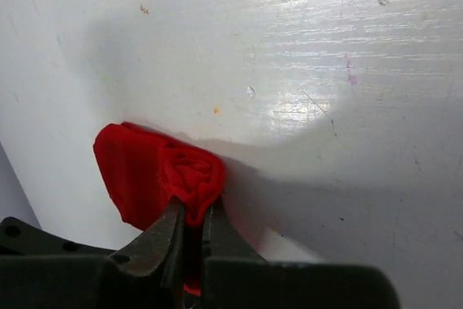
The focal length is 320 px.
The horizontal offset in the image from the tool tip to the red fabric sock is 2.8 cm to the left.
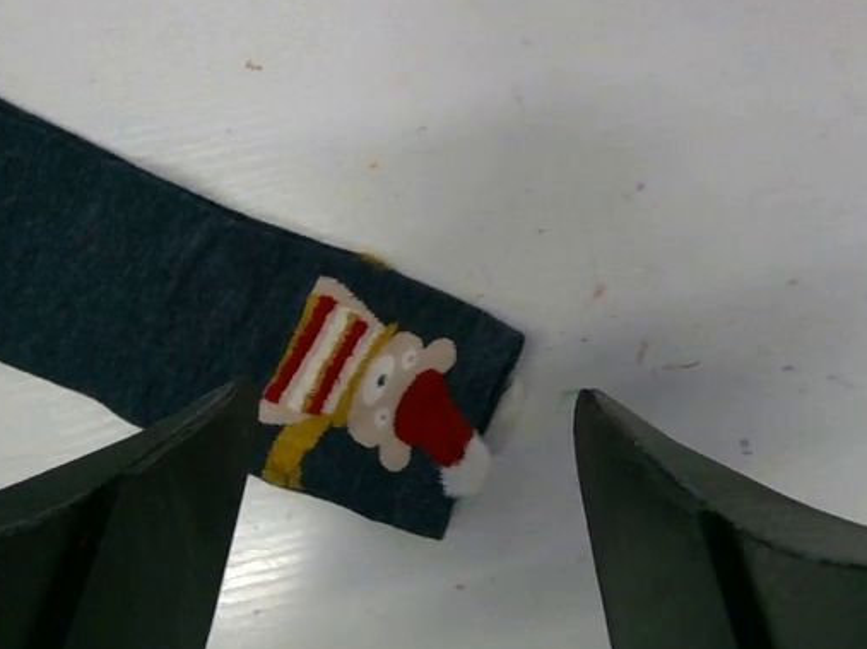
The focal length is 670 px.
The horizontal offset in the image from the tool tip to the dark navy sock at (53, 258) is 12.7 cm to the left.
